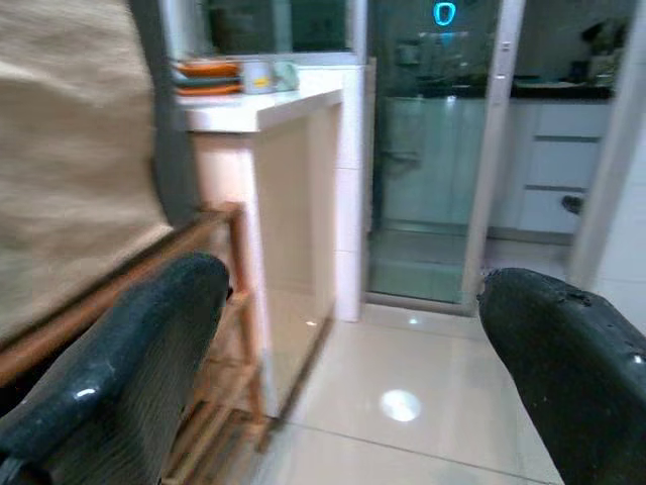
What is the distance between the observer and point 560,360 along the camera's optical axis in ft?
0.244

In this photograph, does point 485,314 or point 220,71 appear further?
point 220,71

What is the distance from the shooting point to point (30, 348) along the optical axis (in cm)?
35.9

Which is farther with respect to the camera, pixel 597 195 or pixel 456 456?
pixel 597 195

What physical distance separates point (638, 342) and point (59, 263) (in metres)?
0.441

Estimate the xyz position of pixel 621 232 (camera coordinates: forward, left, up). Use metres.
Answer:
(1.001, -0.734, 0.012)

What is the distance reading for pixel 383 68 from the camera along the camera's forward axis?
1165 mm

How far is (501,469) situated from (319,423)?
0.405m

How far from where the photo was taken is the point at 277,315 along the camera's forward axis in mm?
855

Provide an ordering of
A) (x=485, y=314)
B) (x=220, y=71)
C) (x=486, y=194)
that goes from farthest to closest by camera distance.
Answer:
1. (x=486, y=194)
2. (x=220, y=71)
3. (x=485, y=314)

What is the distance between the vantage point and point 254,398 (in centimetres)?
84.8

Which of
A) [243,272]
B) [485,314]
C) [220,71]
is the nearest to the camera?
[485,314]

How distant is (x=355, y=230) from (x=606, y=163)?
67.2 cm

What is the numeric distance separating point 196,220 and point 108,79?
251 millimetres

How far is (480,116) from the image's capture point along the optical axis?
45.08 inches

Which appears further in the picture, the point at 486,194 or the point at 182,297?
the point at 486,194

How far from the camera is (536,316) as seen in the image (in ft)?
0.258

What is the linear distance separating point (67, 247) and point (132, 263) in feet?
0.313

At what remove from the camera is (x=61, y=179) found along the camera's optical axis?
0.382m

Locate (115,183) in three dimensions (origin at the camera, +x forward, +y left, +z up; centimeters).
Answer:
(44.7, 22.7, 5.9)

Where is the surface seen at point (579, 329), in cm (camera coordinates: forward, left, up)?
(6.7, -4.3, -1.5)

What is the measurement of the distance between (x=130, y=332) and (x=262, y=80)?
976mm

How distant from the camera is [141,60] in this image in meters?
0.448
